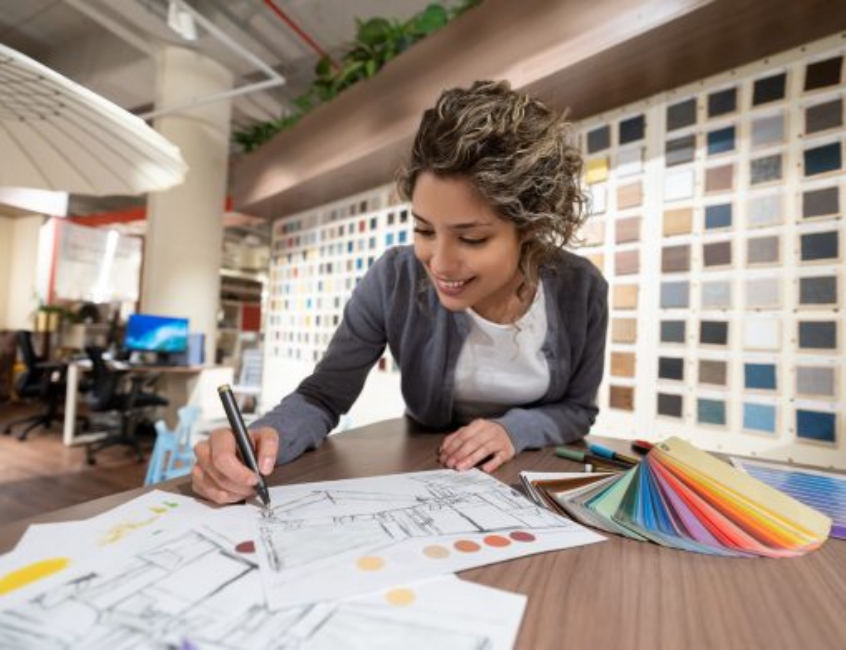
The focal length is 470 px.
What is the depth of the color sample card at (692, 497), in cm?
45.8
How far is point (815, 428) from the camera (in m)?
1.210
